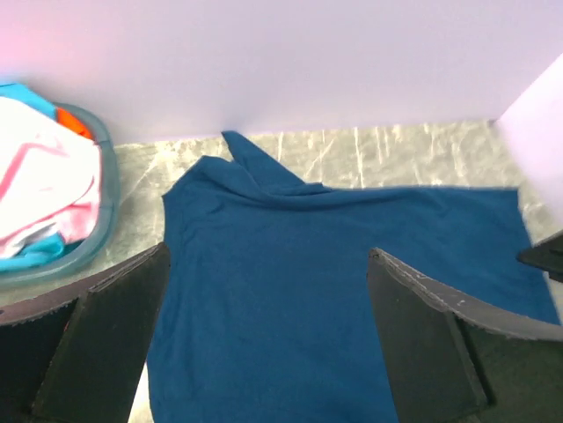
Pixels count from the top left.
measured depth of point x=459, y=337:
72 mm
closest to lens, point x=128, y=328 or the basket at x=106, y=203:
point x=128, y=328
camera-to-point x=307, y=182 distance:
581 mm
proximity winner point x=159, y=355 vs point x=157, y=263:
point x=157, y=263
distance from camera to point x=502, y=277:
559 mm
